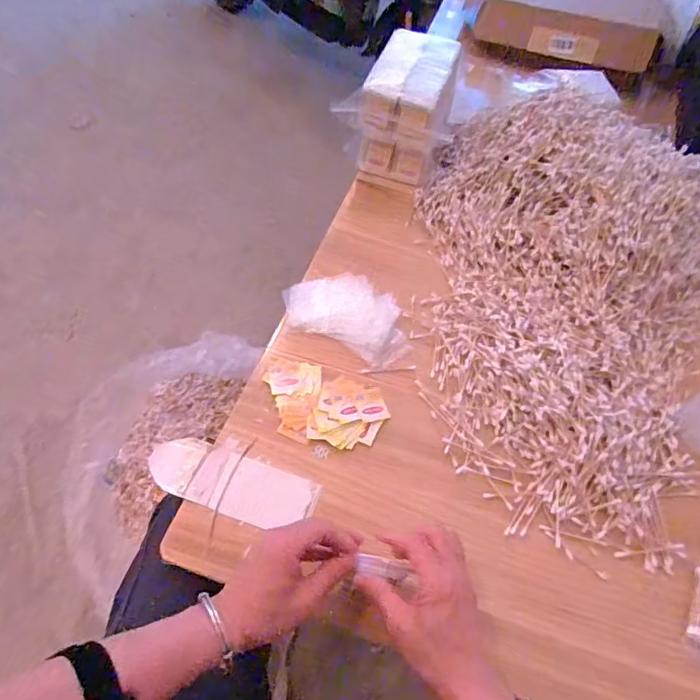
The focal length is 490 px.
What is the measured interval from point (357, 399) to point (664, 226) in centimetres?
45.7

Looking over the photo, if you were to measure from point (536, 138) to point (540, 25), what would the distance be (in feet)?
1.466

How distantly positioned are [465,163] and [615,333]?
1.196 ft

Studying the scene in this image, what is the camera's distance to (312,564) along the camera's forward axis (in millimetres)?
402

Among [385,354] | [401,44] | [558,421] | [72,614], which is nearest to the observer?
[558,421]

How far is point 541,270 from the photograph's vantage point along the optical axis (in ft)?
2.281

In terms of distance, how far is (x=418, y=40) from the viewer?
0.781m

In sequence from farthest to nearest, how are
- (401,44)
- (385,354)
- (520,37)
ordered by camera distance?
(520,37)
(401,44)
(385,354)

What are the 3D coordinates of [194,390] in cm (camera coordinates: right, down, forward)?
(-33.6, 8.8, 105.9)

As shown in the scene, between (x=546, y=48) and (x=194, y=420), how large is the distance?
106.2 cm

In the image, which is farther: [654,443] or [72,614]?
[72,614]

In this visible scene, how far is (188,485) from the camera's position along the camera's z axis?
0.521m

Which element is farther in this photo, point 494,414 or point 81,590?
point 81,590

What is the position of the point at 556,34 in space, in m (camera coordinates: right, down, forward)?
(0.423, -0.646, 1.003)

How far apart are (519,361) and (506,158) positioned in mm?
365

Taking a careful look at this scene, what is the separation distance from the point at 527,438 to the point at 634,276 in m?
0.274

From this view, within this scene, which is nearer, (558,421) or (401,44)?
(558,421)

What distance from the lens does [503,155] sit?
0.774 meters

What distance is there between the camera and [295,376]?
602 millimetres

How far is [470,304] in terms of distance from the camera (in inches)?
26.04

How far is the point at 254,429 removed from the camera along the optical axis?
56.4 cm

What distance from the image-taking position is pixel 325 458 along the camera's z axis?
0.551 meters

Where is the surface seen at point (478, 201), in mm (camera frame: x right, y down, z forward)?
(197, -228, 752)
